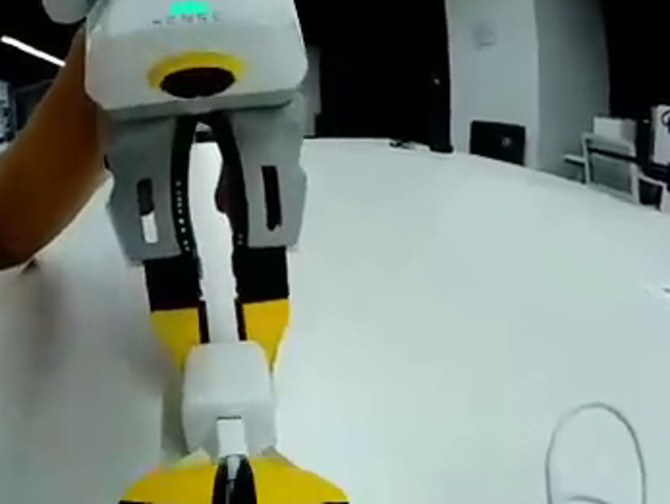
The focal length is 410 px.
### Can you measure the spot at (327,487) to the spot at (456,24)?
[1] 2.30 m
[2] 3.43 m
[2]

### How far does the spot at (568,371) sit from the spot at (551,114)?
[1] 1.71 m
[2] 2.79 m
[2]

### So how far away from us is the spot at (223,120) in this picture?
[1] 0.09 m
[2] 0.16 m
[2]

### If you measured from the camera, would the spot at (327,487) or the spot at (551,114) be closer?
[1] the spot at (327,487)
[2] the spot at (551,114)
[1]

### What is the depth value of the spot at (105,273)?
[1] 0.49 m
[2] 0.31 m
[2]

